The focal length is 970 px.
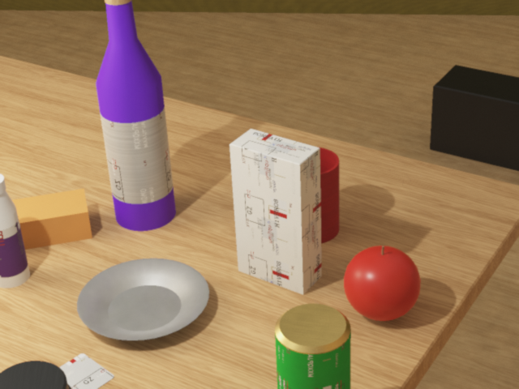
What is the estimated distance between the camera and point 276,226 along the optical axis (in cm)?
104.7

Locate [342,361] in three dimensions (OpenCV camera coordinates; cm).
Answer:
(7.1, 14.3, 83.5)

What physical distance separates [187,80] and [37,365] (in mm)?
2991

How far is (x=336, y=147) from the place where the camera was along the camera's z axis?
4.438 feet

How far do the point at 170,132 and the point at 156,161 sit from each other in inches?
10.30

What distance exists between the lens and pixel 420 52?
3.884m

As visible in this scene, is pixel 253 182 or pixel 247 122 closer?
pixel 253 182

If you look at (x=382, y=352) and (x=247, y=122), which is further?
(x=247, y=122)

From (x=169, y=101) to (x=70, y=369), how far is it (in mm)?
604

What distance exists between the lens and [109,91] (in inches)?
43.37

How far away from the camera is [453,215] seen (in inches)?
47.07

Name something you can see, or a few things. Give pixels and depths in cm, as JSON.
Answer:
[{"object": "plate", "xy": [143, 299], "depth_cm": 107.4}, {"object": "block", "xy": [53, 219], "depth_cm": 116.2}]

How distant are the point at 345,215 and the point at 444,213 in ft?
0.402

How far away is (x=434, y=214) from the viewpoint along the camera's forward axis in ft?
3.934

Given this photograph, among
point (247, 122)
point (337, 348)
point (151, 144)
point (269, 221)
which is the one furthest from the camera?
point (247, 122)

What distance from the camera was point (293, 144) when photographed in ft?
3.349

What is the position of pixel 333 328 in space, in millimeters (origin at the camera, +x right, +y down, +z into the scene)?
(64, 115, 837)

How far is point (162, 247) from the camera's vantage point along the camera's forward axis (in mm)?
1165
